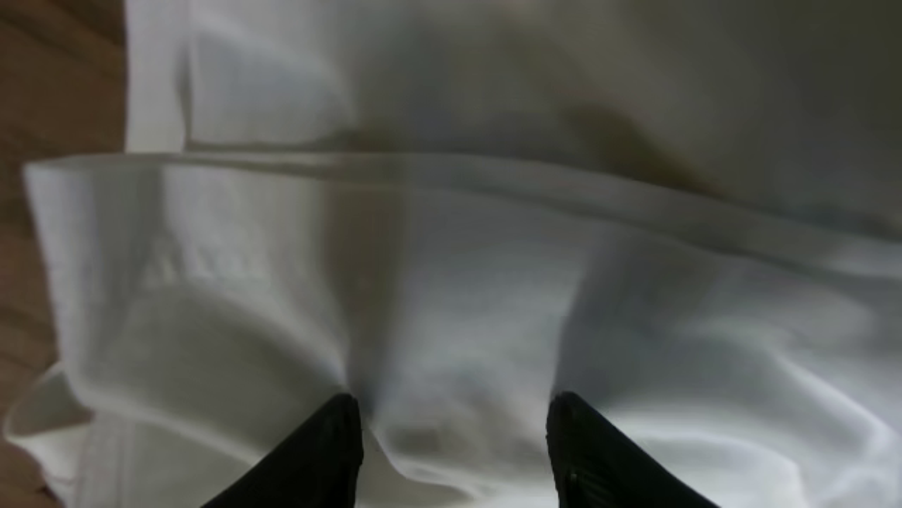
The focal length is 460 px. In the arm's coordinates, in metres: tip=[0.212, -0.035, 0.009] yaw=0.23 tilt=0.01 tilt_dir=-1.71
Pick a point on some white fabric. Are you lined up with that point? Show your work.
White fabric: pixel (453, 284)
Spot straight below the gripper: (451, 400)
Offset right in the picture ≈ 0.000 m
Offset up in the picture ≈ 0.028 m
Picture right, in the arm's axes = (cos(yaw), sin(yaw)) = (cos(0.23), sin(0.23)) = (0.974, 0.228)
Picture up, in the arm's axes = (-sin(yaw), cos(yaw)) = (-0.228, 0.974)
Move = offset right × picture right + offset up × picture up = 0.000 × (0.974, 0.228) + 0.028 × (-0.228, 0.974) = (-0.006, 0.027) m
New position = tip + move = (0.212, -0.035) + (-0.006, 0.027) = (0.206, -0.008) m
Distance to move = √((-0.006)² + 0.027²) = 0.028 m
Lined up (within 0.02 m)? 0.028 ≥ 0.02, so no
